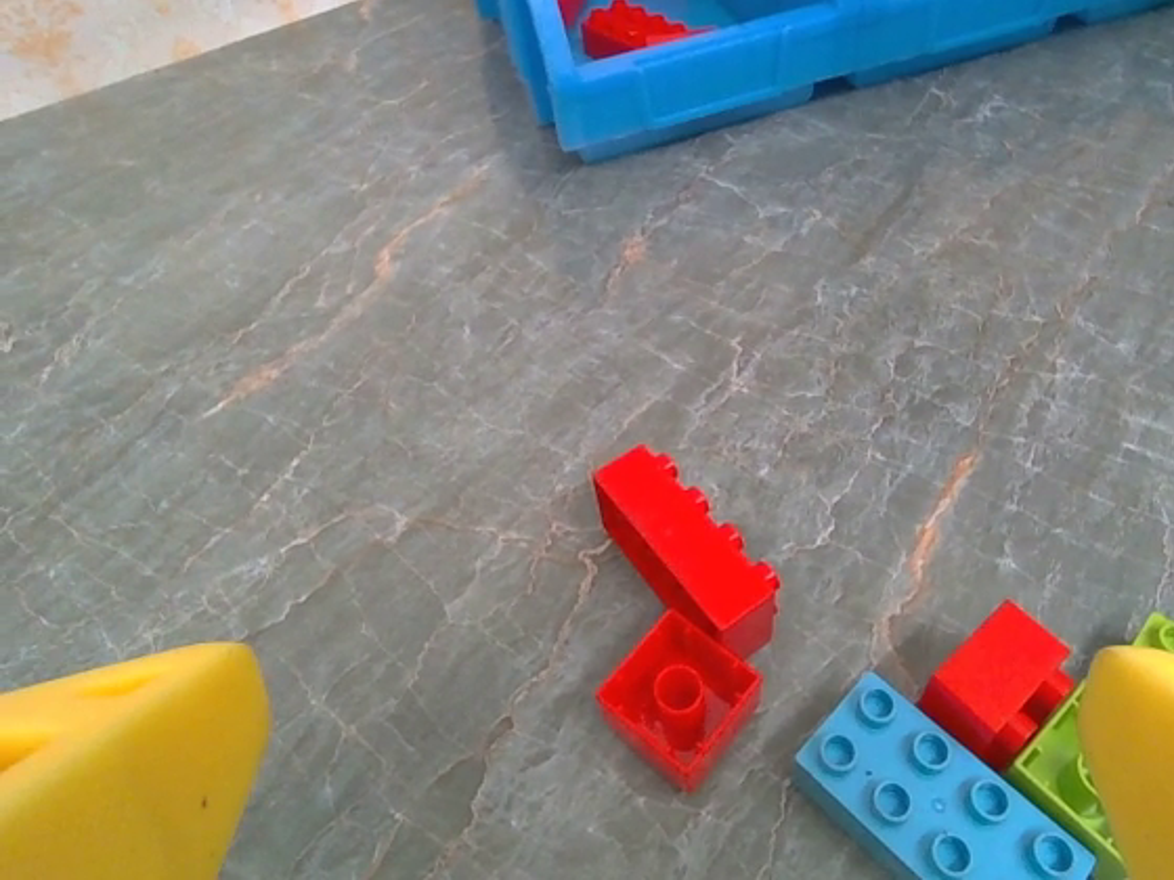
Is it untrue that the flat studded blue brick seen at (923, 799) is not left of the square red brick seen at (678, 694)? no
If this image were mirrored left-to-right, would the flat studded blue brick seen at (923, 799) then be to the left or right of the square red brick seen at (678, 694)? left
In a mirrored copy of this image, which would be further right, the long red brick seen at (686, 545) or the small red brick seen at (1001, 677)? the long red brick
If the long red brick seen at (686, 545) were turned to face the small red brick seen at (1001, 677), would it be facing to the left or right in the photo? right
